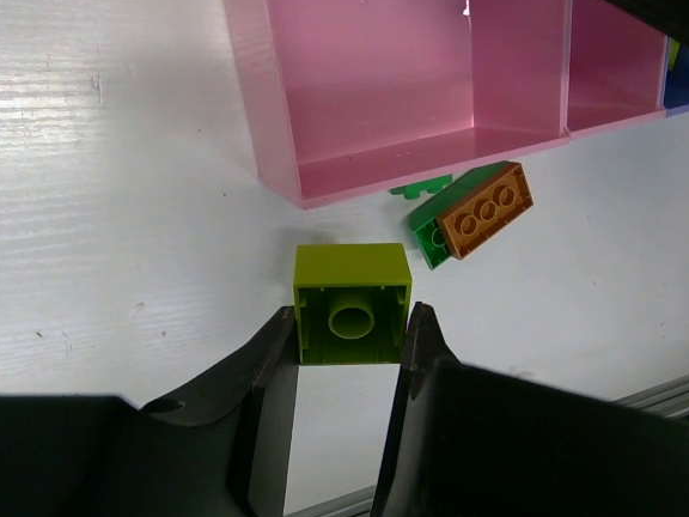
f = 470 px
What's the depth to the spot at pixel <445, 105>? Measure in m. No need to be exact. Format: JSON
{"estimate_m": 0.29}
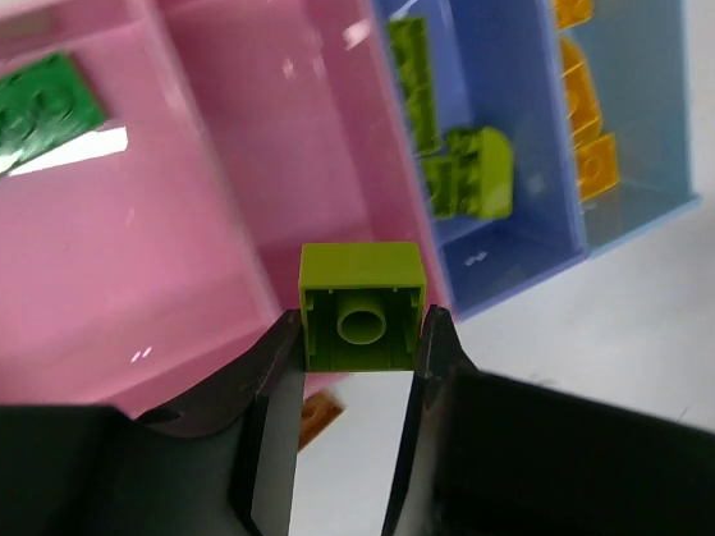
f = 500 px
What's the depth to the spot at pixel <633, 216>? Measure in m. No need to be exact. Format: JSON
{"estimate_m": 0.26}
